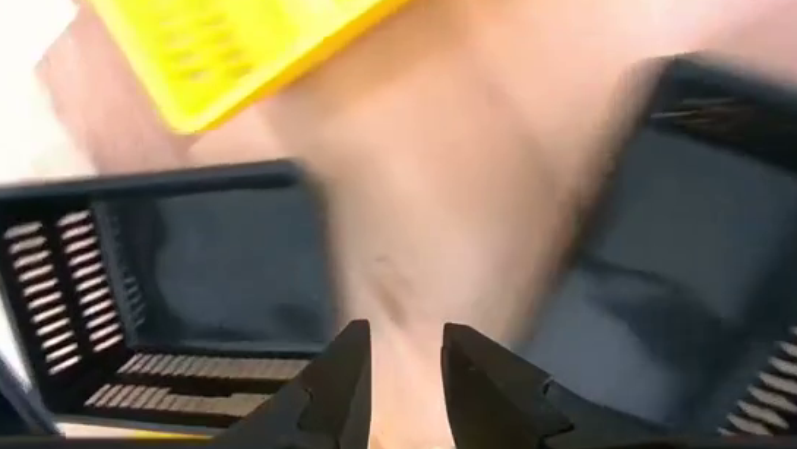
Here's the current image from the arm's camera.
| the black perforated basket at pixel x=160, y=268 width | 0.143 metres |
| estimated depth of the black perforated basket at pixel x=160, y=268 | 0.249 metres |
